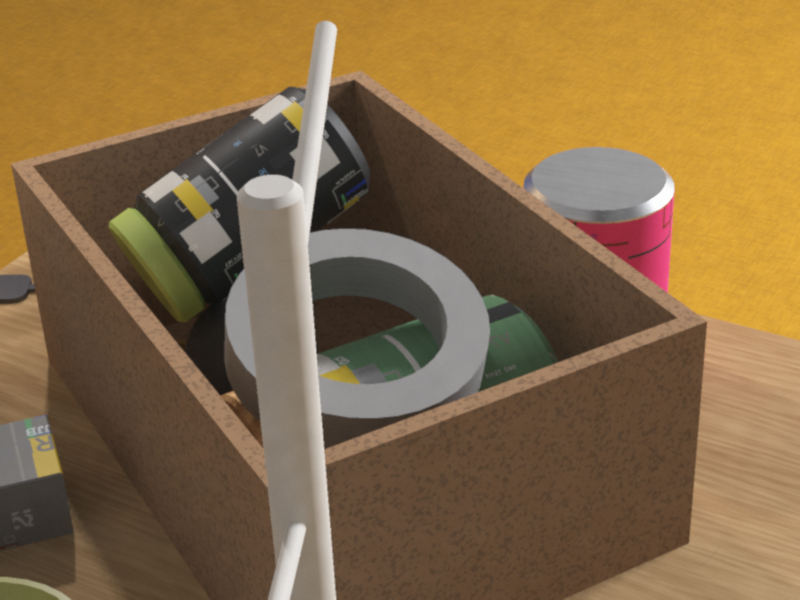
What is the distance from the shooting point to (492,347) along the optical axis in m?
0.69

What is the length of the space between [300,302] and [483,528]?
277mm

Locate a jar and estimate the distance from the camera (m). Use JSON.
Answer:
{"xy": [202, 206], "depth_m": 0.730}

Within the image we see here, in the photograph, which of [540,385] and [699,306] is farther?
[699,306]

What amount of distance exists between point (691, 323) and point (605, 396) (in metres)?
0.05

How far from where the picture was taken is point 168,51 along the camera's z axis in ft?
9.42

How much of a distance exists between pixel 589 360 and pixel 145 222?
0.23 m

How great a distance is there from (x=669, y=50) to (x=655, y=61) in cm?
5.5

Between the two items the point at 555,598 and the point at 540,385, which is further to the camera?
the point at 555,598

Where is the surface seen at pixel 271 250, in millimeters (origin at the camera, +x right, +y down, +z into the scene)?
(-30, -12, 364)

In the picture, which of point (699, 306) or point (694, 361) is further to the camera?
point (699, 306)

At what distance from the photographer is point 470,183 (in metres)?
0.77

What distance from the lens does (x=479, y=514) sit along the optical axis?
0.62m

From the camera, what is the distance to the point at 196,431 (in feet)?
2.04

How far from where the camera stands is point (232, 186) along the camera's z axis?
733mm

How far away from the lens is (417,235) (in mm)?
842

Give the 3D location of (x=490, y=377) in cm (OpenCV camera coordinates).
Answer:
(4.0, 3.4, 68.4)

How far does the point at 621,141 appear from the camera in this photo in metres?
2.50
